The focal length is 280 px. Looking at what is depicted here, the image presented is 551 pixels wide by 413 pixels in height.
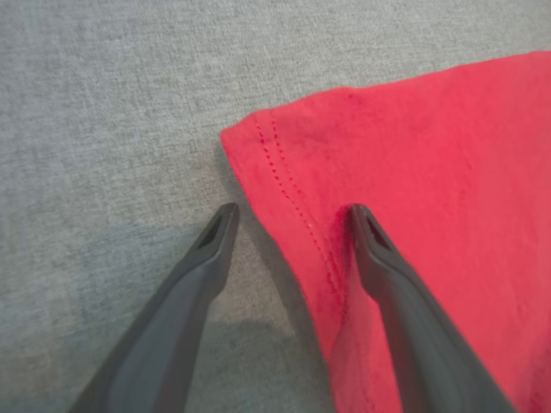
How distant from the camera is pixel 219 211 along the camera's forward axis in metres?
0.089

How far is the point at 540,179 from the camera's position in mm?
131

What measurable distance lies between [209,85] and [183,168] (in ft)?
0.103

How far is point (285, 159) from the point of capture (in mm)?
97

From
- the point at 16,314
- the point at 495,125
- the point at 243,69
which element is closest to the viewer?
the point at 16,314

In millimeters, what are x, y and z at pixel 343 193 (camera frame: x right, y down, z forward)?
(25, -5, 104)

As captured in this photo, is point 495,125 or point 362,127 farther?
point 495,125

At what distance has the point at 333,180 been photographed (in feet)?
0.338

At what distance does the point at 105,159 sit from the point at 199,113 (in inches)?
1.28

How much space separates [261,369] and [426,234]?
0.260ft

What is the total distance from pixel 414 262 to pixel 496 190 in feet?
0.186

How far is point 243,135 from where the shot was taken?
3.73 inches

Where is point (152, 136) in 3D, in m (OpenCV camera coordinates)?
(-0.039, -0.023, 0.090)

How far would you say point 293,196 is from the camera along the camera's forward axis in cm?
9.6

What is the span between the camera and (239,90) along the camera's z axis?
0.100 metres

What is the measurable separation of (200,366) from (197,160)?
0.208 feet

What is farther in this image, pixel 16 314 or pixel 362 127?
pixel 362 127

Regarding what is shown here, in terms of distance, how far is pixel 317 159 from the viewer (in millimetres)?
102

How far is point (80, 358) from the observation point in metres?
0.077

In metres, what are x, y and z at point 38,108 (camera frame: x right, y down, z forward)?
(-0.071, -0.030, 0.083)

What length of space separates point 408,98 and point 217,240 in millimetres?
98

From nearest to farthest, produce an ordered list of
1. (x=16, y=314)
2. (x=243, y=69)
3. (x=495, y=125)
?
(x=16, y=314) < (x=243, y=69) < (x=495, y=125)

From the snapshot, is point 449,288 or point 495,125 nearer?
point 449,288
